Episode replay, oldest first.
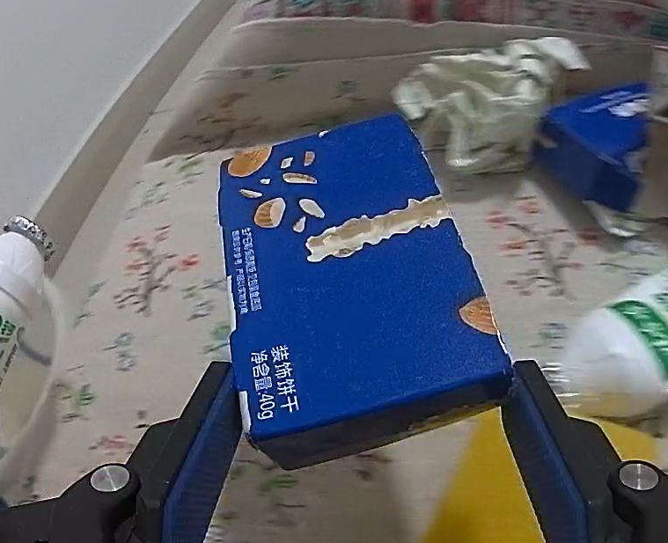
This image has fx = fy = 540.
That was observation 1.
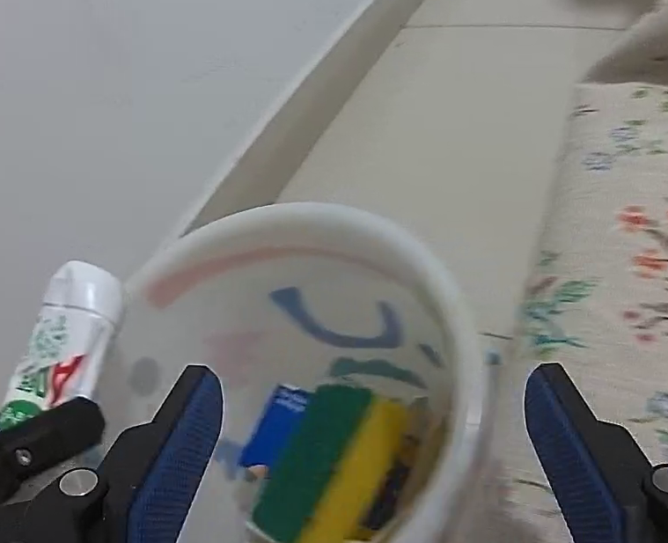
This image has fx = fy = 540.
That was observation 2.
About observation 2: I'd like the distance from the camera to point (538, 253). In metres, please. 0.181 m.
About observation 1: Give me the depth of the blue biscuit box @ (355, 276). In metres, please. 0.125 m.
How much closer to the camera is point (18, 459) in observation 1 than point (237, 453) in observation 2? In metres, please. 0.086 m.
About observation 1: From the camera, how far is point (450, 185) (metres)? 0.274 m.
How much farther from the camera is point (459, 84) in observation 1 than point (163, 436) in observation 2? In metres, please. 0.174 m.
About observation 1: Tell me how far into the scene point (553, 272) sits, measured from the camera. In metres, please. 0.225 m.
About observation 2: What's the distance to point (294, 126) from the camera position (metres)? 0.766 m.
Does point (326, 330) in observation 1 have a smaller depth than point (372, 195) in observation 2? Yes.
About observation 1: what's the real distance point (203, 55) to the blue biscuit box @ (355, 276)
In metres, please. 1.277 m.
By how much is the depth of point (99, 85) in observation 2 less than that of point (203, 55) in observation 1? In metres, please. 0.723 m.
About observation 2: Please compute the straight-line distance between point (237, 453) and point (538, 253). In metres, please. 0.239 m.
